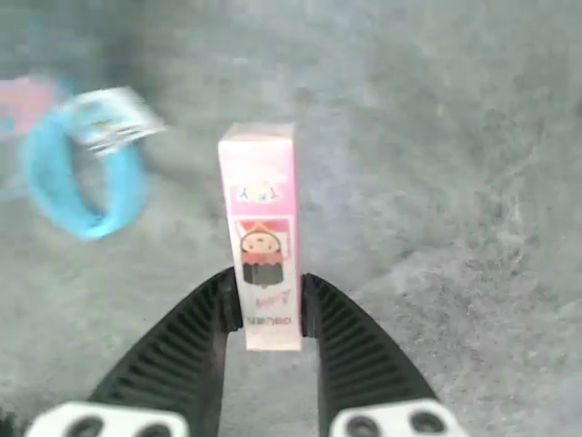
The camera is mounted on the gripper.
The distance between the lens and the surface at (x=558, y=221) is 203mm.
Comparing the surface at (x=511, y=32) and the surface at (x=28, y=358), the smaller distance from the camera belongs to the surface at (x=511, y=32).
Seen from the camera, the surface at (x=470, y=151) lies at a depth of 189mm.
